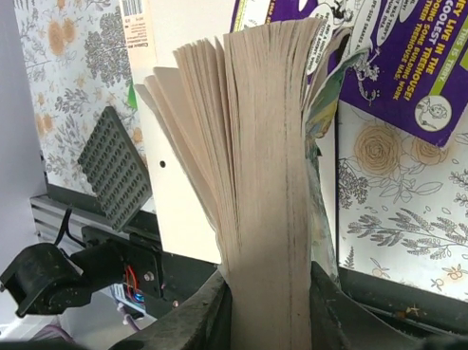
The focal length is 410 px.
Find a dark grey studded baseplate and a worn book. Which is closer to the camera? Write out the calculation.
Dark grey studded baseplate: at (111, 162), depth ~ 54.9 cm
Worn book: at (430, 28), depth ~ 25.2 cm
Comparison: 25.2 < 54.9
Answer: worn book
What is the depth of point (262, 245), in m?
0.12
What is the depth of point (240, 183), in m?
0.12
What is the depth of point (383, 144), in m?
0.32
